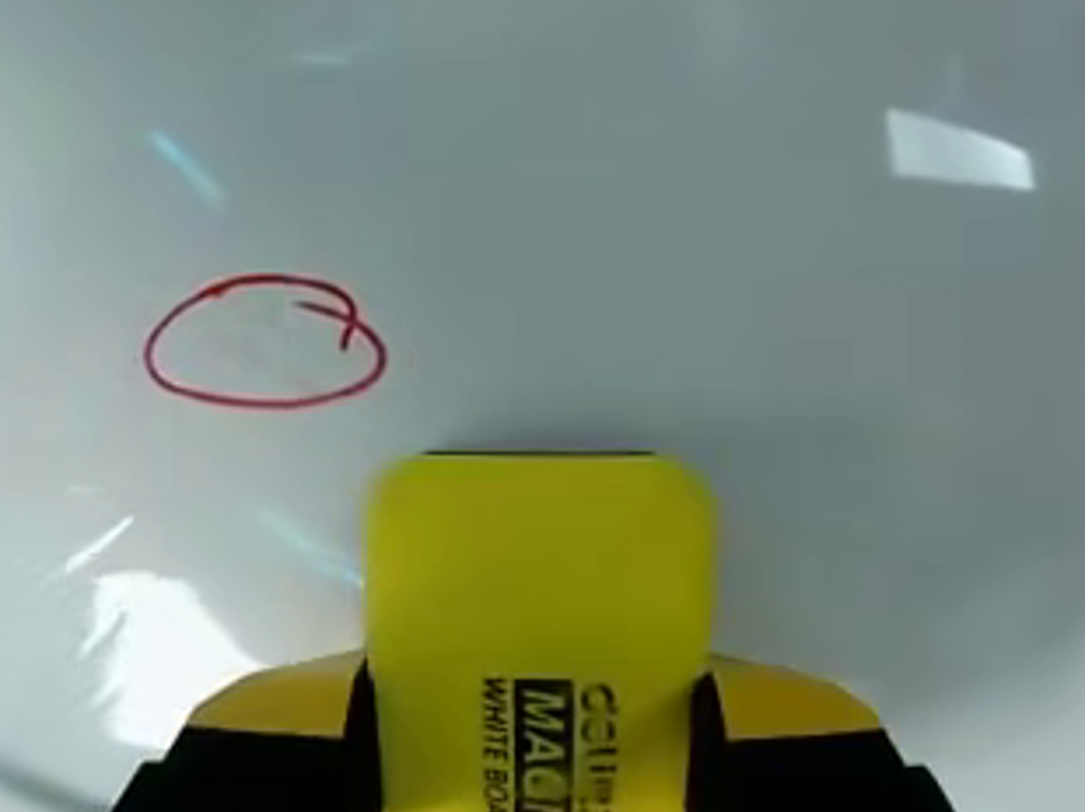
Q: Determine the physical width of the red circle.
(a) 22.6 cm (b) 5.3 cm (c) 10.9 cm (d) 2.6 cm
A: (d) 2.6 cm
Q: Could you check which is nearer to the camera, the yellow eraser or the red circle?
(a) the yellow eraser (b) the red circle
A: (a) the yellow eraser
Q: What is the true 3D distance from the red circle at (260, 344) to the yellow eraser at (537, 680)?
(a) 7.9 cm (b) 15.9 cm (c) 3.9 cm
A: (a) 7.9 cm
